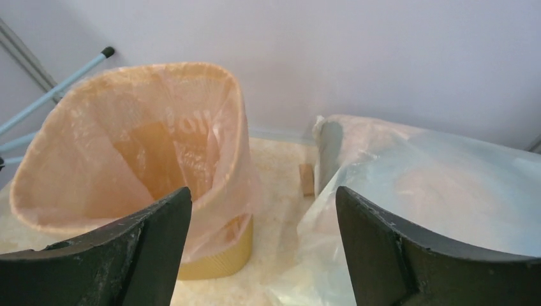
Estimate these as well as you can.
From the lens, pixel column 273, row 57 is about 54.7cm away.
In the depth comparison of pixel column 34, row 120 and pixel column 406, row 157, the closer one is pixel column 406, row 157.
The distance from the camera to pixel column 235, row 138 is 30.6cm.
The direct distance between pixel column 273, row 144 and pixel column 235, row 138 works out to 38.3cm.
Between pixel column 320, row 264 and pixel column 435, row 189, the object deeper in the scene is pixel column 435, row 189.
